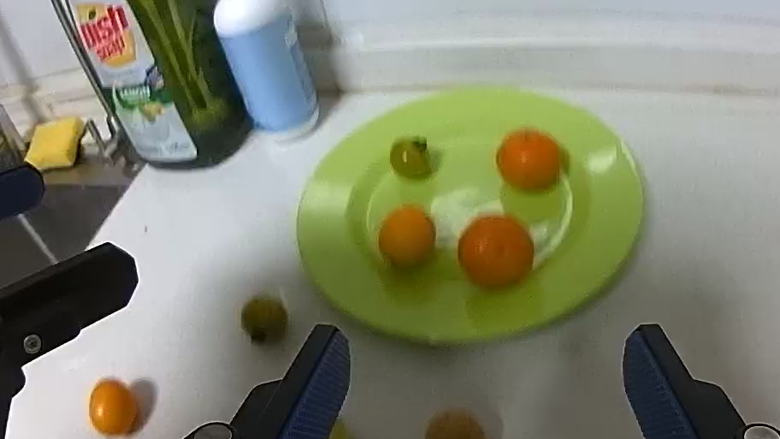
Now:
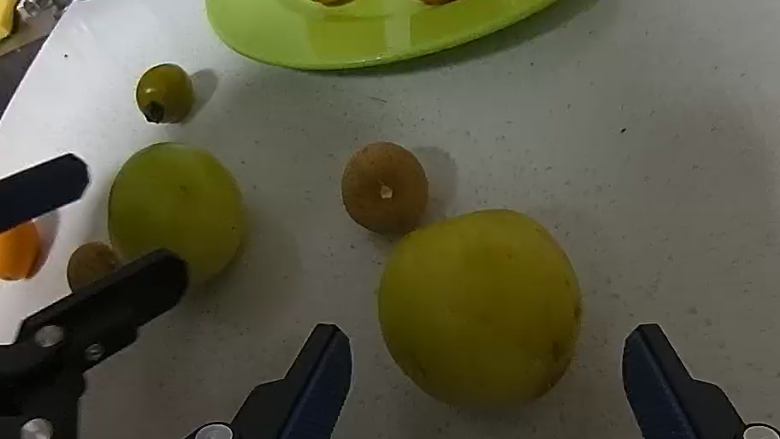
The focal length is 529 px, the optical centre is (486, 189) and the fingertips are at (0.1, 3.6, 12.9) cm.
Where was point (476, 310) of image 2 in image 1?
out of view
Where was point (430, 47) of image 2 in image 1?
[490, 334]
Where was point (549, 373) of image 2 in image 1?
out of view
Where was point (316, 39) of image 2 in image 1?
[396, 305]
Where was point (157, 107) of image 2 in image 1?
[261, 332]
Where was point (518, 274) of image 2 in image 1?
out of view
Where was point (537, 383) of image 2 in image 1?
out of view
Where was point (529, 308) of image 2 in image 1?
out of view
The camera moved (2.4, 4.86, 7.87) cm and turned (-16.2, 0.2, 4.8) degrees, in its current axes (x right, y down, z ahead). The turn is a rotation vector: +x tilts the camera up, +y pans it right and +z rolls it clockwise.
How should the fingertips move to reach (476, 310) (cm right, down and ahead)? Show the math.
In image 1: out of view, so can't triangulate
Depth by eye ≈ 10.9 cm
Right of the camera = (x − centre x) × depth ÷ focal length = (476 − 486) × 10.9 ÷ 529 = -0.2 cm
Down from the camera = (y − centre y) × depth ÷ focal length = (310 − 189) × 10.9 ÷ 529 = 2.5 cm
From the fingertips = (right, down, depth) − fingertips = (-0.2, 2.5, 10.9) − (0.1, 3.6, 12.9) = (-0.3, -1.1, -2.0) cm
Is that point where the fingertips would close? maybe
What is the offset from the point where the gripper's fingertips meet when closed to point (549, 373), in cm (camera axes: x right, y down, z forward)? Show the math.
In image 1: out of view, so can't triangulate
Depth by eye ≈ 11.3 cm
Right of the camera ≈ 1.4 cm
Down from the camera ≈ 4.1 cm
From the fingertips = (right, down, depth) − fingertips = (1.4, 4.1, 11.3) − (0.1, 3.6, 12.9) = (1.3, 0.5, -1.6) cm
Is that point where the fingertips would close? yes
